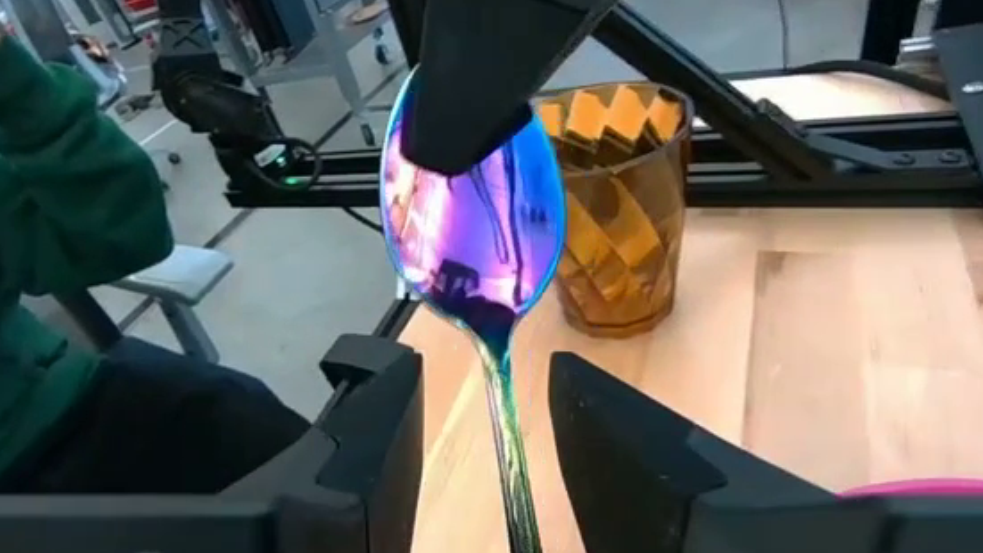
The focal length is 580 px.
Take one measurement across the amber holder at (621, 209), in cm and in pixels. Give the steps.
True size ≈ 13.1 cm
Edge pixels: (610, 84), (638, 334)
Size in the image = √((638 - 610)² + (334 - 84)²) = 252 px
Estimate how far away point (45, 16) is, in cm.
235.5
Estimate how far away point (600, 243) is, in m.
0.276
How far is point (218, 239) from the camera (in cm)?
231.7
